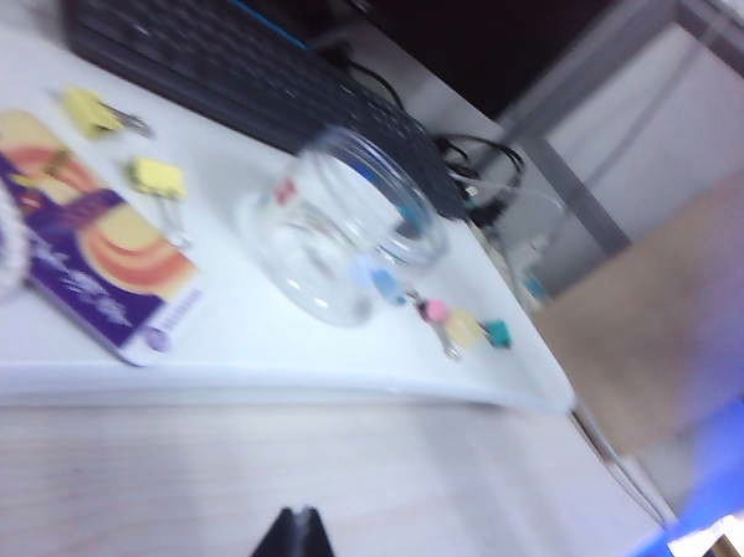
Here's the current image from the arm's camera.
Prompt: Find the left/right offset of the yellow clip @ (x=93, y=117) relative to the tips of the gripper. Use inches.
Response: left by 4.6

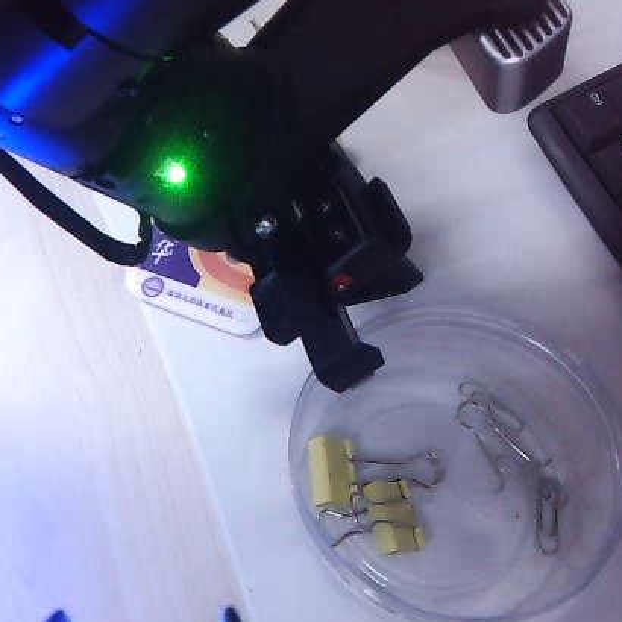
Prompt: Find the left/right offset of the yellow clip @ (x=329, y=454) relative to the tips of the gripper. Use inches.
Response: right by 2.0

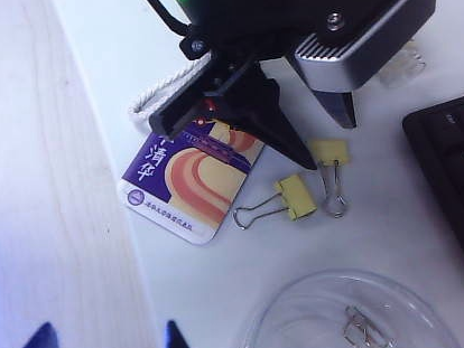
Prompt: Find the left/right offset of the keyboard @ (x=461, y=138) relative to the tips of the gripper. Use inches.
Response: right by 7.6

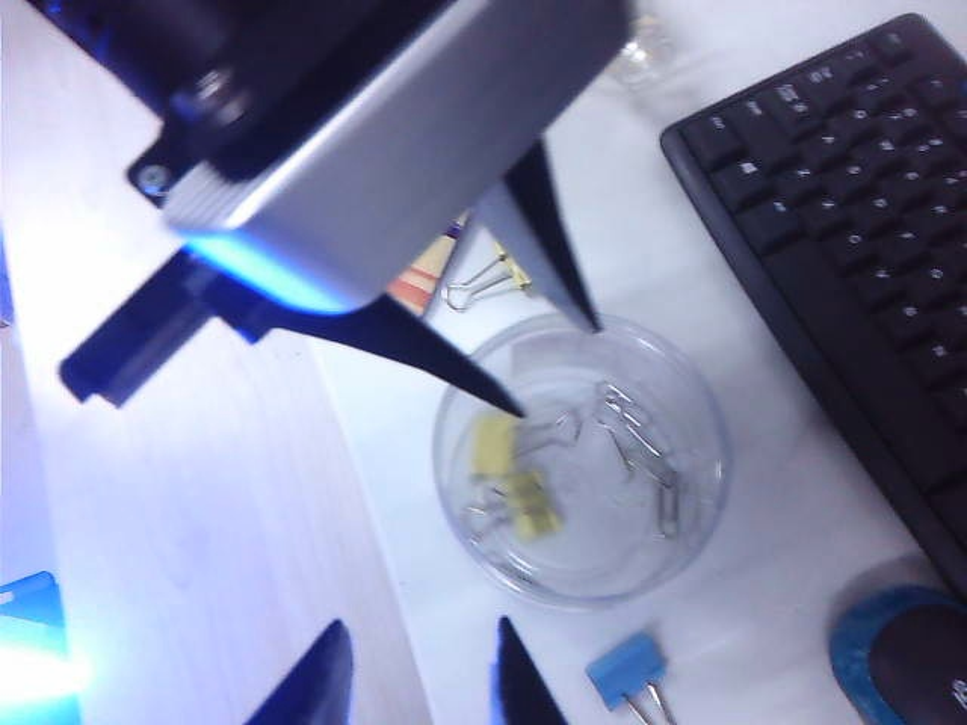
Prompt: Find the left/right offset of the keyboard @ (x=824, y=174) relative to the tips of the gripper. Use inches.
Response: right by 6.0

